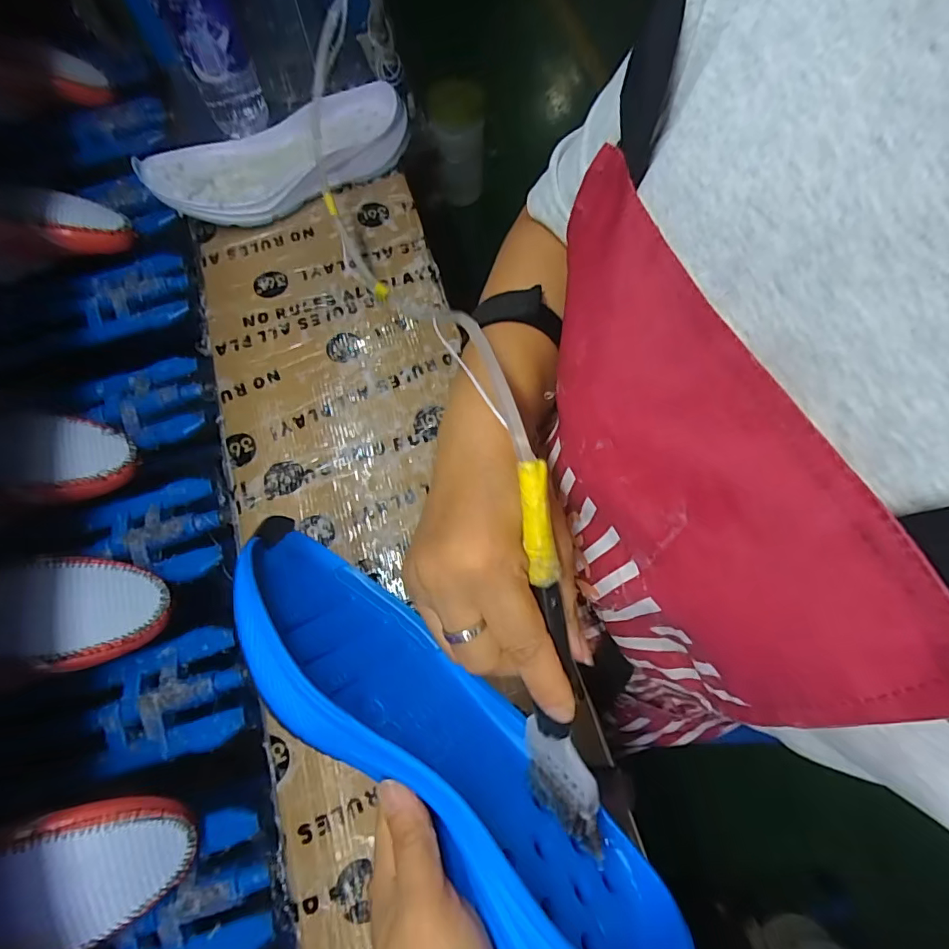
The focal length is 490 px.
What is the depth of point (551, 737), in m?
0.197
